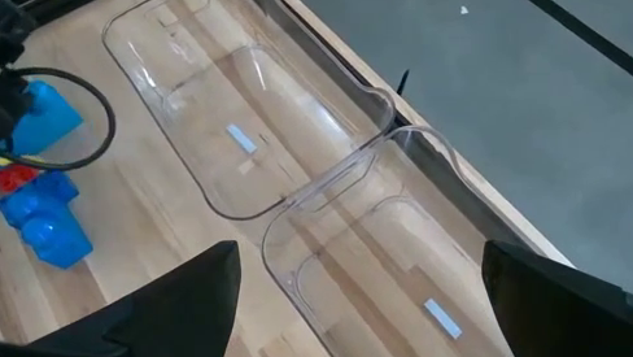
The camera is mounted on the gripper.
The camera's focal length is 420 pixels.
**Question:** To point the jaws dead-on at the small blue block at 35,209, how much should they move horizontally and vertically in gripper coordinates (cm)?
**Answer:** left: 26.7 cm, down: 9.3 cm

